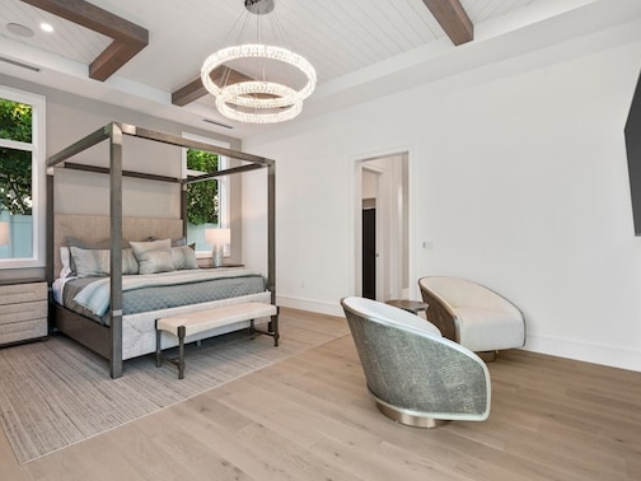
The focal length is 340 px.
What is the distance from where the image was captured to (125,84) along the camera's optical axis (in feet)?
14.0

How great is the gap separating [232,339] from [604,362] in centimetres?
364

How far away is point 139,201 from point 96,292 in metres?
2.37

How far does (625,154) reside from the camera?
331 centimetres

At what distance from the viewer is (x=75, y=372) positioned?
2.77 metres

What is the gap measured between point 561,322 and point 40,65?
19.9ft

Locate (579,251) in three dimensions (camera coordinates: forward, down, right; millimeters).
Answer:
(3504, 106, 2434)

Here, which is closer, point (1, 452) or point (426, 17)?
point (1, 452)

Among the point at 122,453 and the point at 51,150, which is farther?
the point at 51,150

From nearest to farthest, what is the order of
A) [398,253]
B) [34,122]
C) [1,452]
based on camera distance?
[1,452] < [34,122] < [398,253]

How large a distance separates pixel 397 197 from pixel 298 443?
5.02 metres

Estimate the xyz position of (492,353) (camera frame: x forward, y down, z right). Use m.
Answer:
(3.46, 1.09, 1.64)

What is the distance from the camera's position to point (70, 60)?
372 cm

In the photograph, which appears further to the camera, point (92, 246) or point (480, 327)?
point (92, 246)

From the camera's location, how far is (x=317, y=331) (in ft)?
14.2

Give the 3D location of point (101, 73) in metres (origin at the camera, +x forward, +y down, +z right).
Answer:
(3.74, -1.95, -2.56)

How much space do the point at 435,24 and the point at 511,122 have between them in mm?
1300

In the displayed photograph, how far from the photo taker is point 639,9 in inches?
123

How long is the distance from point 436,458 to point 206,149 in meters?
3.15

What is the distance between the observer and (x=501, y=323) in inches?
130

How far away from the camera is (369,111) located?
16.1ft

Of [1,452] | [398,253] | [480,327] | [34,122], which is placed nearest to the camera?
[1,452]

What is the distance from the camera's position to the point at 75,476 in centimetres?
156
